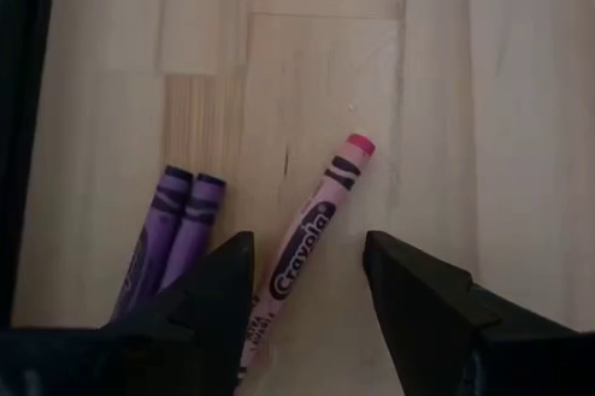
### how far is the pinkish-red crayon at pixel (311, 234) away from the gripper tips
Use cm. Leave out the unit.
1.3

